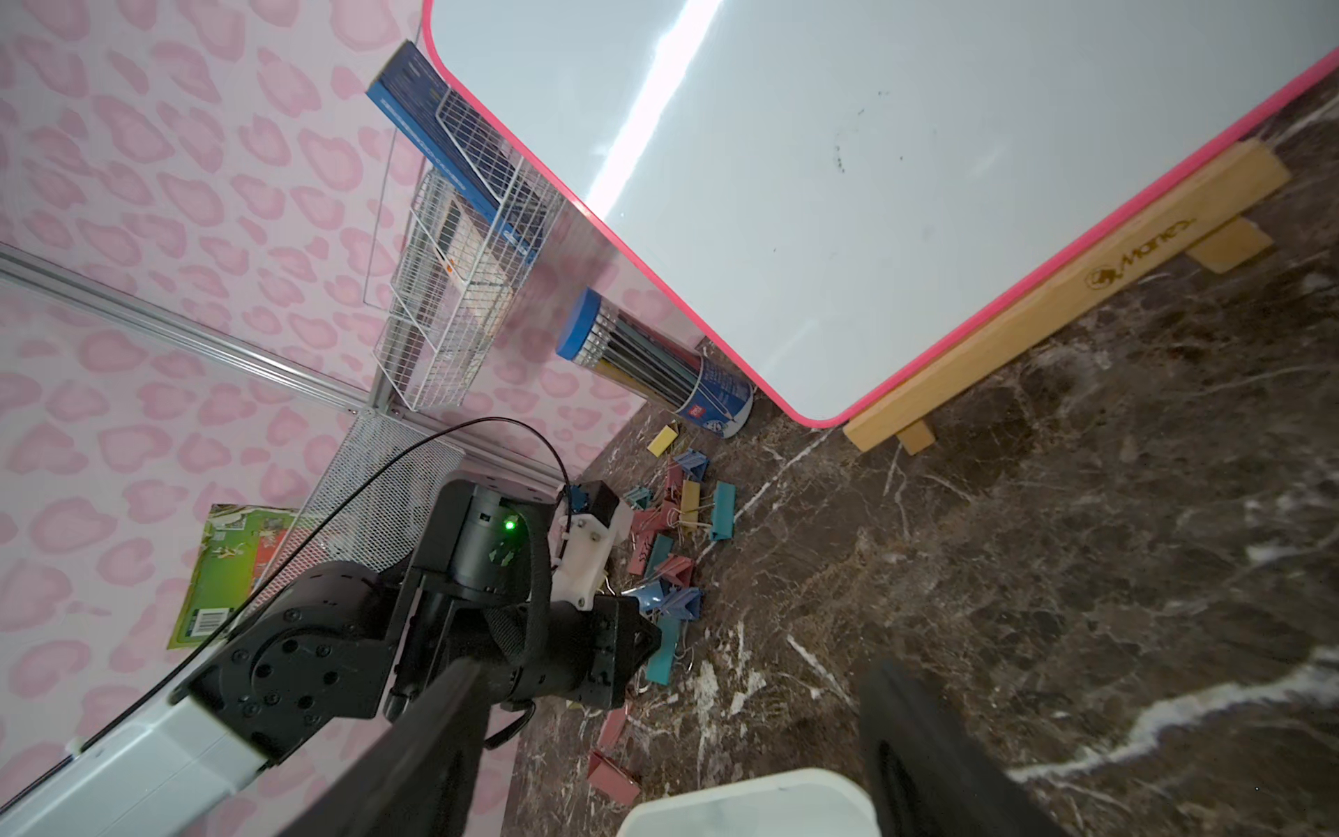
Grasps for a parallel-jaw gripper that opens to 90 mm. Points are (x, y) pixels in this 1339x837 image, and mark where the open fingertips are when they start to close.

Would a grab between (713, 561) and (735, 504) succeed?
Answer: No

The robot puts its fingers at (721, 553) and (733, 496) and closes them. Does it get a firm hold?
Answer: No

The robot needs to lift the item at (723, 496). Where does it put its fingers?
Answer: [[706, 549], [743, 515]]

